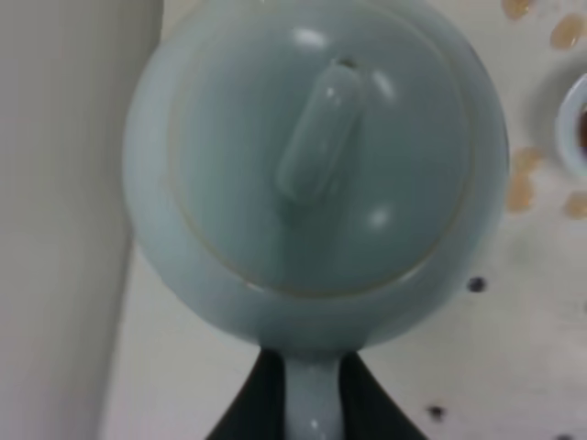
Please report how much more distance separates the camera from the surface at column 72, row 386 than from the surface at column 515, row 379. 17.4 cm
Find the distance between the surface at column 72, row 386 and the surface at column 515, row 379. 35.6 cm
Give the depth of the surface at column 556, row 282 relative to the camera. 28.8 cm
